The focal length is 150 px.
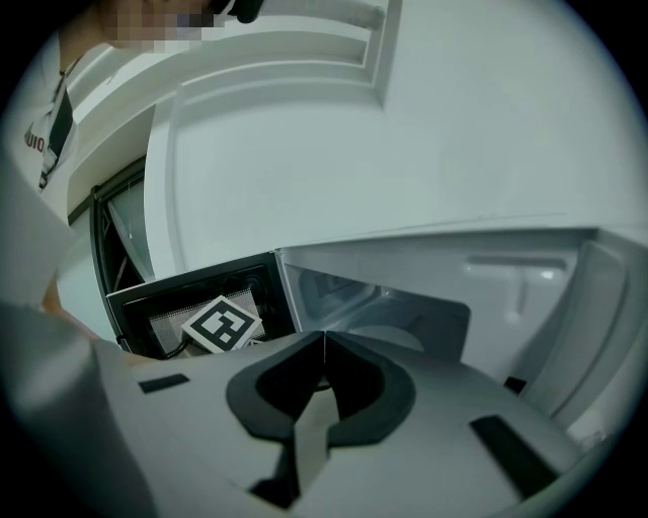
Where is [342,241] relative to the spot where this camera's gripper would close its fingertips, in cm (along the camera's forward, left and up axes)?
(0.3, -2.0, 6.4)

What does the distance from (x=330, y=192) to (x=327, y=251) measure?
463 millimetres

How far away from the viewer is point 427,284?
63 mm

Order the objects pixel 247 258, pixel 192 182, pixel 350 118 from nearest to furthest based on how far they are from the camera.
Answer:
pixel 247 258, pixel 192 182, pixel 350 118

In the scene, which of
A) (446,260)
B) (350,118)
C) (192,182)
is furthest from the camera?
(350,118)

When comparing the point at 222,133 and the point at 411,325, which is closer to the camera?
the point at 411,325

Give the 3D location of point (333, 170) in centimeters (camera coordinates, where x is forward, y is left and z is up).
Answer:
(53.1, -3.4, 32.4)

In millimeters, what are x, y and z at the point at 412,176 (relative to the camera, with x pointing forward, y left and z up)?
(576, -388, 353)

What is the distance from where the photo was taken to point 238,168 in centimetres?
45.1

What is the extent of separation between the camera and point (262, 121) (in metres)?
0.453

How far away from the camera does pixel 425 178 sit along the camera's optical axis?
0.528 metres

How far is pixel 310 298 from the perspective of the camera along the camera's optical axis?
329 millimetres

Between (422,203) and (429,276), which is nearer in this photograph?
(429,276)

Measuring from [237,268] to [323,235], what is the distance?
339 millimetres

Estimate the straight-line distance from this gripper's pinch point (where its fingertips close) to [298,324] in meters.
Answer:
0.220

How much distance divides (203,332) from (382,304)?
38.4 centimetres

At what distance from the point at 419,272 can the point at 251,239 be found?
0.511 metres

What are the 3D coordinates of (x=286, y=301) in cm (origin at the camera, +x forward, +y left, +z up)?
(30.3, 7.9, -9.4)

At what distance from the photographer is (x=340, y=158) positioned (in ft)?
1.752

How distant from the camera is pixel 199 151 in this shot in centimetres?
40.5

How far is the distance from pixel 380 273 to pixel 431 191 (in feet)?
2.126

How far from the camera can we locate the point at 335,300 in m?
0.373

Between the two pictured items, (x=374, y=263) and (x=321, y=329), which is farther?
(x=321, y=329)

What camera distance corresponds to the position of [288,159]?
0.489 metres

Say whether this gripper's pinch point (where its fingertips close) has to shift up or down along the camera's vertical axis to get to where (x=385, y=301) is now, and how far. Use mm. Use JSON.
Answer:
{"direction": "down", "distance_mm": 70}

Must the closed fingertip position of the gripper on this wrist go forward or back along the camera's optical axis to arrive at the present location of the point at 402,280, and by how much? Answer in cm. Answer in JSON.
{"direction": "back", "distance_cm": 3.1}

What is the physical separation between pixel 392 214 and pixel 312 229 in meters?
0.346
